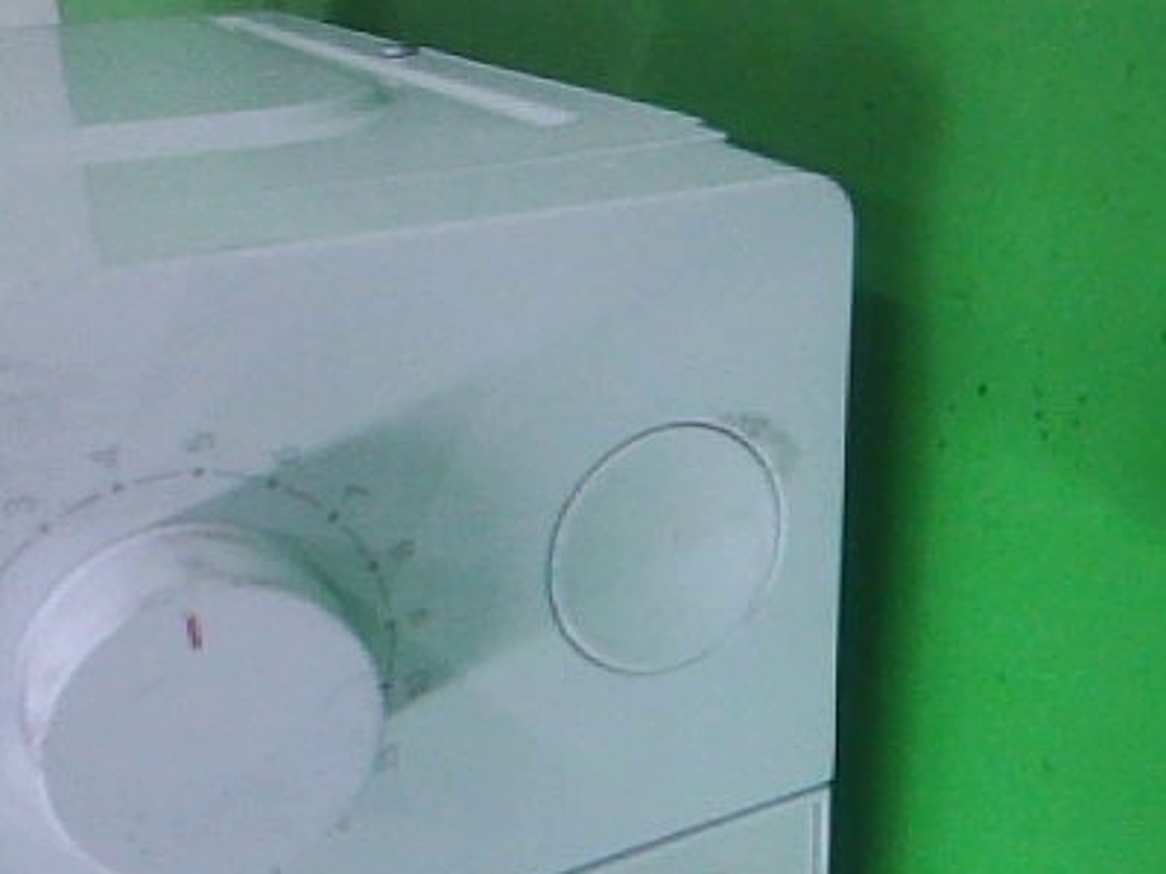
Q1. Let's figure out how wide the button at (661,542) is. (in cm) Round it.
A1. 3 cm

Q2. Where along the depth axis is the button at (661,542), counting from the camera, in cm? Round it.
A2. 19 cm

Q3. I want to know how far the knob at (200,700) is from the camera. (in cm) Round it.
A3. 15 cm

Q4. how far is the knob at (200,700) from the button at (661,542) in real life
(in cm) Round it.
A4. 6 cm

